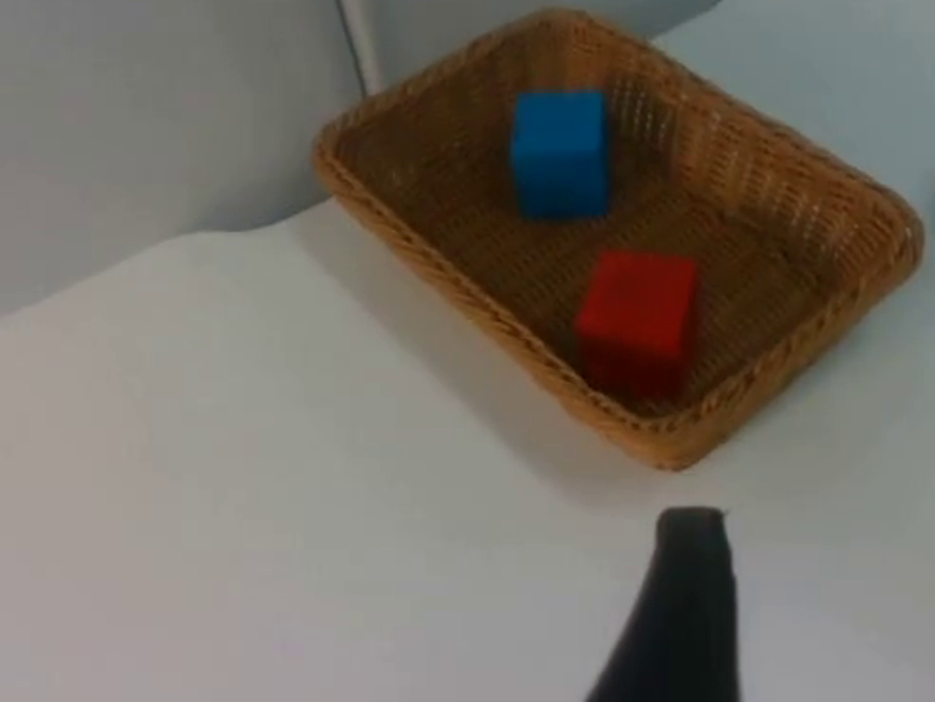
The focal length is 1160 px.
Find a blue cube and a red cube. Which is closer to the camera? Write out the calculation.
Blue cube: at (559, 136), depth ≈ 62.2 cm
Red cube: at (635, 322), depth ≈ 53.0 cm
Depths: 53.0 < 62.2
Answer: red cube
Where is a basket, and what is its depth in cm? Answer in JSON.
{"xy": [801, 244], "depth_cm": 61.2}
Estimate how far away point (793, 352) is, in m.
0.508
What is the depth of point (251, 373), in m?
0.605
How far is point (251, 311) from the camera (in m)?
0.635
